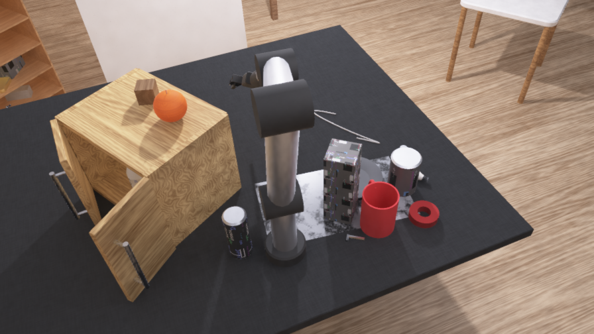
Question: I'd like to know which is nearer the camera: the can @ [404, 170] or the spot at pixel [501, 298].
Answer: The can @ [404, 170].

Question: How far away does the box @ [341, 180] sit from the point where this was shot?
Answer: About 1.06 metres.

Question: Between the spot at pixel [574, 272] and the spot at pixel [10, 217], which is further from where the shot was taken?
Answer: The spot at pixel [574, 272].

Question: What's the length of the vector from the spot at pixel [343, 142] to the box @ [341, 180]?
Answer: About 0.09 metres.

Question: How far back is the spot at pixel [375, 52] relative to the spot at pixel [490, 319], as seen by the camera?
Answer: About 1.18 metres.

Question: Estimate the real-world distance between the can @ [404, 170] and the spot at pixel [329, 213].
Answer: About 0.21 metres.

